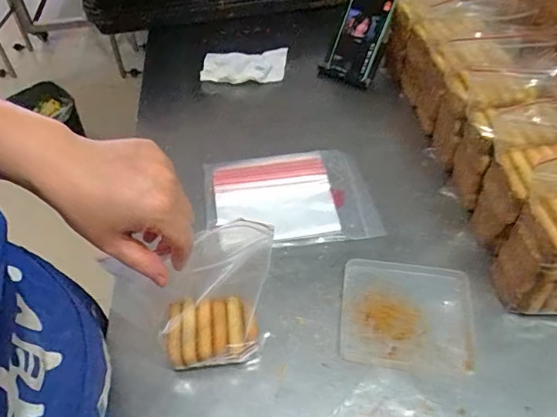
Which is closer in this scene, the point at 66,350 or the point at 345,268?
the point at 66,350

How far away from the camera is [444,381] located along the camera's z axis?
525 mm

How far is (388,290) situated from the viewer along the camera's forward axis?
0.595 m

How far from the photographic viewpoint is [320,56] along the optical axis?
96.1cm

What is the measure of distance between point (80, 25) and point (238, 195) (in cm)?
217.7

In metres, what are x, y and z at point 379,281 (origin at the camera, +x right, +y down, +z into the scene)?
(0.123, 0.090, 0.603)

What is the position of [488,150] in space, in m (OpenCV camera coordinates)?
(0.259, -0.072, 0.619)

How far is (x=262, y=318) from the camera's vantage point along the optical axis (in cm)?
57.7

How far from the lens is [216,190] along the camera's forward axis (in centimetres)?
68.2

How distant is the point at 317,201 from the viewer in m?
0.671

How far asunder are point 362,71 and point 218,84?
259mm

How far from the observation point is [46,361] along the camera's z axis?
362 millimetres

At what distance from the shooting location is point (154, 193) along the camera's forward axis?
35.2 centimetres

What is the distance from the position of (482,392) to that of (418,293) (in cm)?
12.5

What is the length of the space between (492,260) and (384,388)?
0.215m

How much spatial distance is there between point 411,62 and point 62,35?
2.241m

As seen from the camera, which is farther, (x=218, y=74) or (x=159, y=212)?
(x=218, y=74)

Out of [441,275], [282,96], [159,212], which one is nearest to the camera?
[159,212]

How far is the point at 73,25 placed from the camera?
2433 mm

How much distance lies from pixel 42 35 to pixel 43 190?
2.618 m

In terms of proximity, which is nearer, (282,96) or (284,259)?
(284,259)

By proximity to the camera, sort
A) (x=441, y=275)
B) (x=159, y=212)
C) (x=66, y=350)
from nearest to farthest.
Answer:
(x=159, y=212) < (x=66, y=350) < (x=441, y=275)

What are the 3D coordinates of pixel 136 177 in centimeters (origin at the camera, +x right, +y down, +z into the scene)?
(-10.5, -2.3, 35.3)
